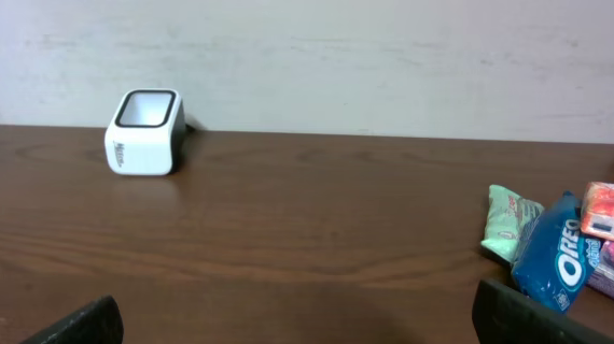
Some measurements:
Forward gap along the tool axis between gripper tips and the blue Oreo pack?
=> Roughly 18 cm.
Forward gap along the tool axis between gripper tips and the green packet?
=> Roughly 26 cm.
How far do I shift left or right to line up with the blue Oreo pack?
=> 23 cm right.
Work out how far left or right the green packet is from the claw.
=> 24 cm right.
